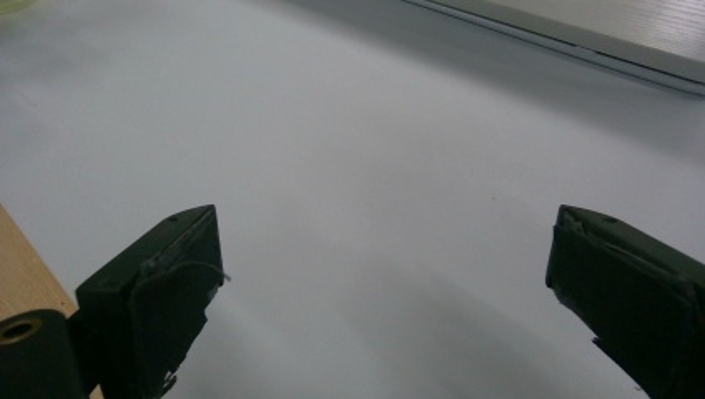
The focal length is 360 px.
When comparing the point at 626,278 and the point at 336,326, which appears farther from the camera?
the point at 336,326

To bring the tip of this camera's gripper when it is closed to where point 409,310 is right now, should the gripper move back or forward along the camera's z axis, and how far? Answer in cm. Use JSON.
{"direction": "forward", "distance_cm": 2.1}

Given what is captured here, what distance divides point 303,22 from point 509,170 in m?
0.166

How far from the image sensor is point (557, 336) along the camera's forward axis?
124mm

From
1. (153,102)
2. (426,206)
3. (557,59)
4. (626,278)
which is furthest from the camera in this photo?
(153,102)

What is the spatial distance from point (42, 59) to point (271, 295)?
0.256 m

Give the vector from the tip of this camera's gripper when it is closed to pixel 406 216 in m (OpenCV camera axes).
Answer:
(0.015, -0.001, 0.042)

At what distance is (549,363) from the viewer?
0.394ft

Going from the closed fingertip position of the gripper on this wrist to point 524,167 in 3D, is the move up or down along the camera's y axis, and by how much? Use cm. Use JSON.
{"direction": "up", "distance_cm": 2.3}

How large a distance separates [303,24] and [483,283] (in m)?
0.198

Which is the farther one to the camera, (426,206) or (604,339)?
(426,206)

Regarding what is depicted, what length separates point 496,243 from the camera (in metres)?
0.143

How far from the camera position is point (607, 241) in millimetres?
73

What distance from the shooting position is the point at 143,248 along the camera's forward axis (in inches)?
2.80

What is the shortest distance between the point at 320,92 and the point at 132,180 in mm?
109

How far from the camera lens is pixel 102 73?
23.7 centimetres

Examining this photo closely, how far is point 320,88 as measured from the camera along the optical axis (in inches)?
7.96

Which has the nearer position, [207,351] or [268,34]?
[207,351]

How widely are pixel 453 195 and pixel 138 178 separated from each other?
0.513 feet

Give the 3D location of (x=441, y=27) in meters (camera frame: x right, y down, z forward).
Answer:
(0.055, -0.106, 0.219)

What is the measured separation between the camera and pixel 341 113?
19.0 centimetres

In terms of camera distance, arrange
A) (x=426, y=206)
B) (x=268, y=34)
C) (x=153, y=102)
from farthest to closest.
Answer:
1. (x=268, y=34)
2. (x=153, y=102)
3. (x=426, y=206)

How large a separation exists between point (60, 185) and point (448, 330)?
0.205m

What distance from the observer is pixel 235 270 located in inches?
5.91

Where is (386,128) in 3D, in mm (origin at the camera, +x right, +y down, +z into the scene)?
(18, -36, 181)

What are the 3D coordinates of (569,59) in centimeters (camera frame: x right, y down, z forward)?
(11.7, -7.6, 19.2)

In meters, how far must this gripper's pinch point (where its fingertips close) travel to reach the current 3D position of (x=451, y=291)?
0.045
